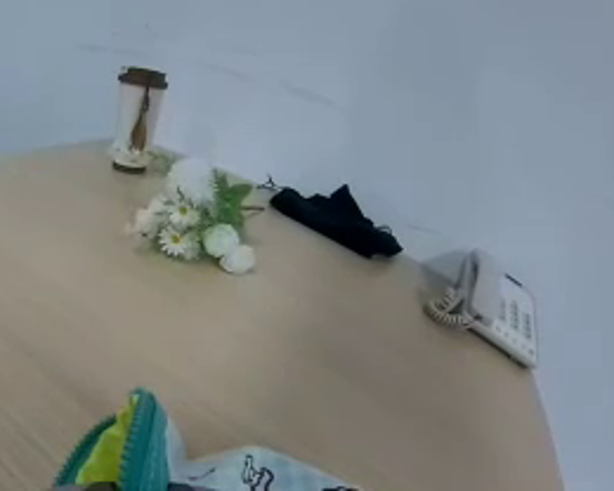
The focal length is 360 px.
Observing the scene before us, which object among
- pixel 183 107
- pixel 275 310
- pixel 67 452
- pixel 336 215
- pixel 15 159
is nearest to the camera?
pixel 67 452

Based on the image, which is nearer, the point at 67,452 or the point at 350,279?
the point at 67,452

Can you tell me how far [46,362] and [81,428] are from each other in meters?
0.065

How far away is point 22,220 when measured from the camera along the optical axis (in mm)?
350

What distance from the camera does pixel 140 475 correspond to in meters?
0.090

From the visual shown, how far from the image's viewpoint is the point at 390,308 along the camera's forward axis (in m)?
0.554

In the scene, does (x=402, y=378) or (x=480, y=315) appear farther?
(x=480, y=315)

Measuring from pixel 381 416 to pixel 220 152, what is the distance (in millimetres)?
692

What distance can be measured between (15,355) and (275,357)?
23.2 centimetres

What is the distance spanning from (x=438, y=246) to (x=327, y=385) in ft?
1.805

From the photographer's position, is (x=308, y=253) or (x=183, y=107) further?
(x=183, y=107)

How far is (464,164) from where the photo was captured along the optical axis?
0.755m

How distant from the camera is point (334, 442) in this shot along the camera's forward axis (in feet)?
0.904

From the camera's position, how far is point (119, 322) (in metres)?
0.276

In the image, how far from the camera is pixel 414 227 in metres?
0.805

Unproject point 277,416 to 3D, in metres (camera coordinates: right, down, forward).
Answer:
(-0.016, 0.134, 0.271)

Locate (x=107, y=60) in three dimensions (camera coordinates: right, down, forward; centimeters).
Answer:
(-47.7, -52.5, 83.3)

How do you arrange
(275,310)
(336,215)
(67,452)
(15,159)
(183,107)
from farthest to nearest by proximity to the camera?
(183,107)
(336,215)
(15,159)
(275,310)
(67,452)

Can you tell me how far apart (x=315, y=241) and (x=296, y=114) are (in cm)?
30.4

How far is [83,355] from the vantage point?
0.226m

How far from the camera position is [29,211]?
0.373 metres

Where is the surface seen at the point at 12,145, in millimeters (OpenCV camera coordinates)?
(-971, -417, 975)

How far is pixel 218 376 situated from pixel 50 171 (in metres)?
0.491
